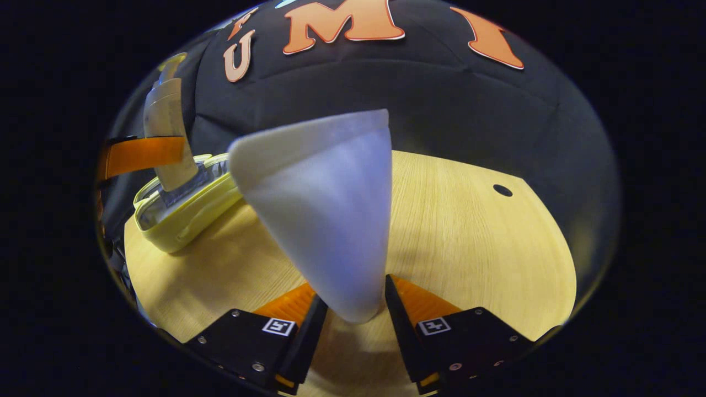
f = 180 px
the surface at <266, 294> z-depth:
14 cm
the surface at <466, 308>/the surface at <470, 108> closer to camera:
the surface at <466, 308>
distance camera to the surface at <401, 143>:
45 cm
